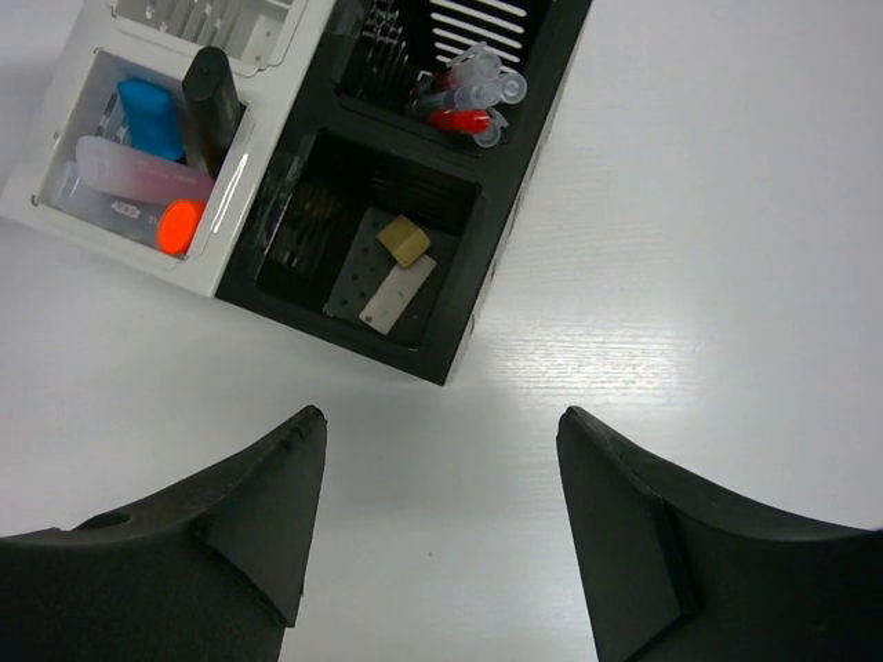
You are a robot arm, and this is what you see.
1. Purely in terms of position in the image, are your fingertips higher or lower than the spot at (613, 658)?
Higher.
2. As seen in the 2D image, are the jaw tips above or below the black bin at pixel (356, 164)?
Below.
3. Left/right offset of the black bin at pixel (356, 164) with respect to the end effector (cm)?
Left: 4 centimetres.
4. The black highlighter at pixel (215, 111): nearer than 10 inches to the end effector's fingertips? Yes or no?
Yes.
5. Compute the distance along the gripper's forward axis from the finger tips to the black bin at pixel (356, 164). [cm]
16 centimetres.
